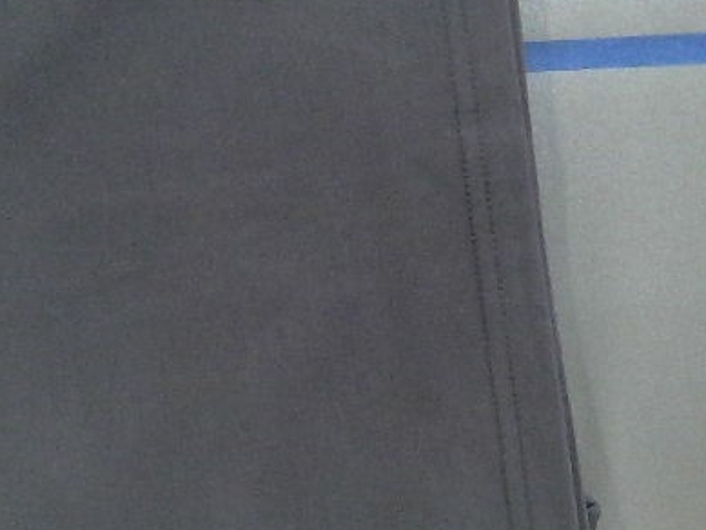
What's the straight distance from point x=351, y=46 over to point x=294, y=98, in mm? 25
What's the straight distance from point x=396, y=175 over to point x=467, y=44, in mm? 47
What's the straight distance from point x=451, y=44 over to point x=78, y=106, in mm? 125
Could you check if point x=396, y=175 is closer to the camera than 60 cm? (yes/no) Yes
